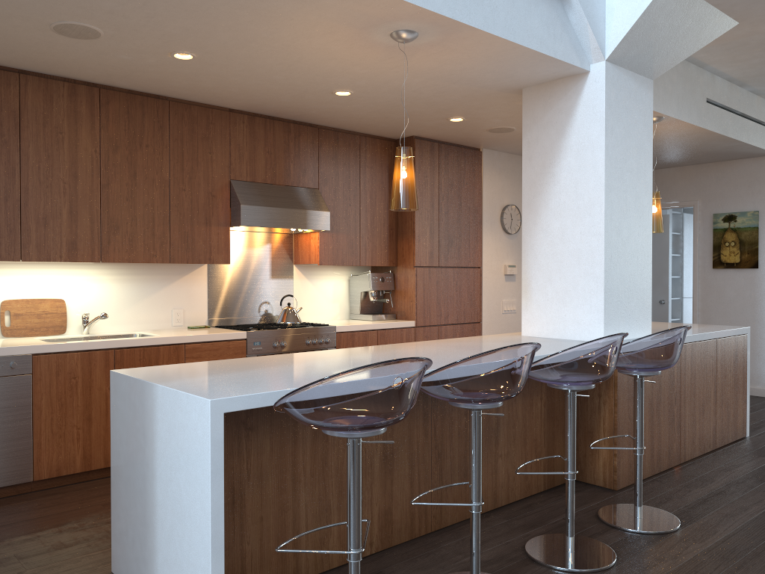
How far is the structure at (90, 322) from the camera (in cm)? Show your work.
Endpoints: (81, 317), (108, 317)
Real size ≈ 17.8 cm
Apparent size = 108 − 81 = 27 px
Focal length ≈ 660 px
Distance = focal length × real size / apparent size = 660 × 17.8 / 27 = 435.1 cm
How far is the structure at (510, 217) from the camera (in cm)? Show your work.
Endpoints: (510, 204), (510, 234)
Real size ≈ 30.8 cm
Apparent size = 234 − 204 = 30 px
Distance = focal length × real size / apparent size = 660 × 30.8 / 30 = 677.6 cm
